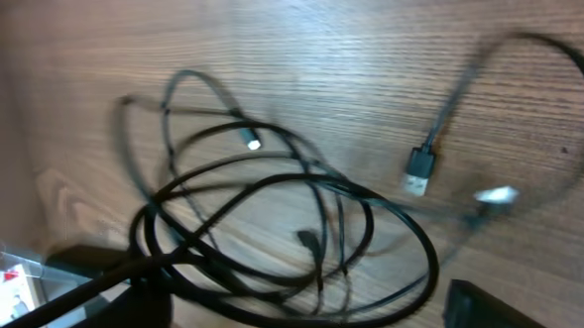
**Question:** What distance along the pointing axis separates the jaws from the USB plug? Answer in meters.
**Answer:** Estimated 0.108 metres.

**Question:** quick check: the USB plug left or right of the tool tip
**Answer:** Going by the photo, right.

